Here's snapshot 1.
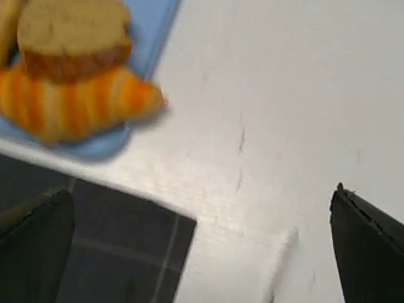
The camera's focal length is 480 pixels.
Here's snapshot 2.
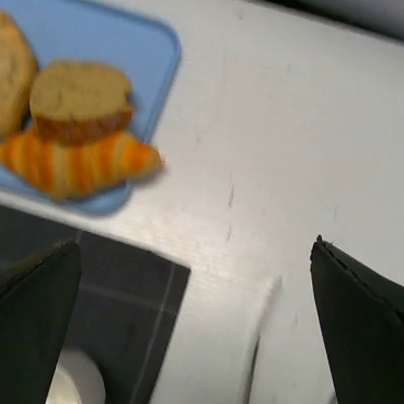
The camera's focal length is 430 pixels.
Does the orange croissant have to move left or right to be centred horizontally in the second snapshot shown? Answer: right
